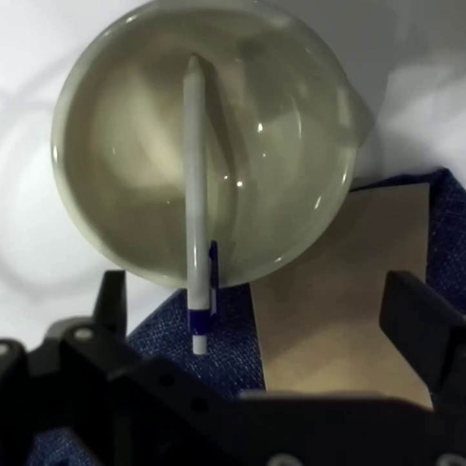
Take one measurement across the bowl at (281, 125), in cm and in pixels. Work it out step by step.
Actual span ≈ 12.4 cm
Edge pixels: (52, 143), (358, 143)
Apparent span = 358 − 52 = 306 px
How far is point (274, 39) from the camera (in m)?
0.188
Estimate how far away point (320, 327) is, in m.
0.280
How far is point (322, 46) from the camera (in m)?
0.183
